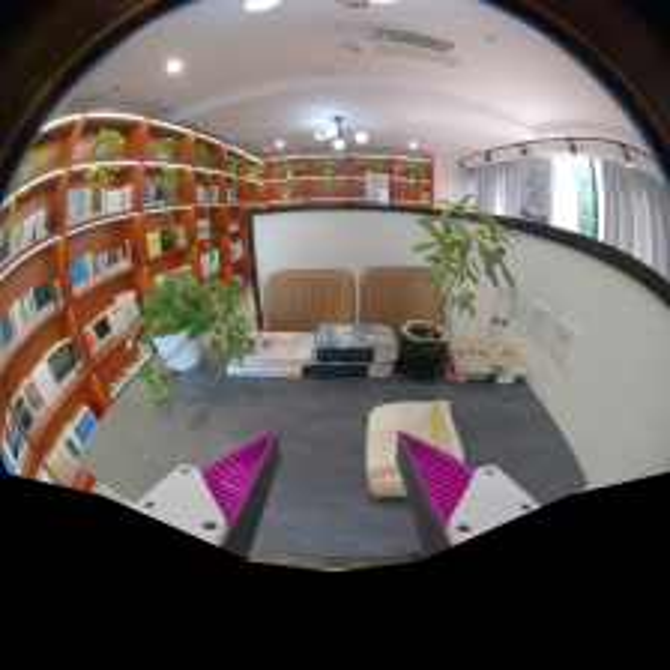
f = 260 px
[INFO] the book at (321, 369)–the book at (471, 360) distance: 400 millimeters
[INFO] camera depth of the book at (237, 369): 673 millimeters
